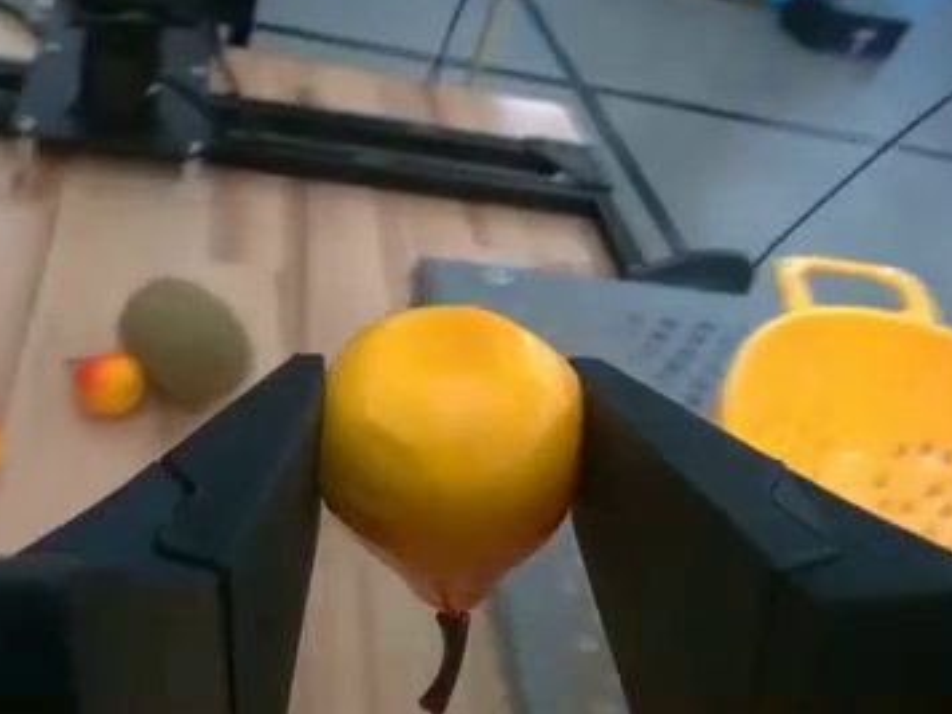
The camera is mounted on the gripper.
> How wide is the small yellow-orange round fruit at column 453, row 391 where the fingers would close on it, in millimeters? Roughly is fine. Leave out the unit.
31
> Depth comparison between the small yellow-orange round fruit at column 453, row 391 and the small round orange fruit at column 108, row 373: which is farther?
small round orange fruit
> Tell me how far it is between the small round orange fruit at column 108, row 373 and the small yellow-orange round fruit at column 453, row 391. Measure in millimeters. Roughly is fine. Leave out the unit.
353
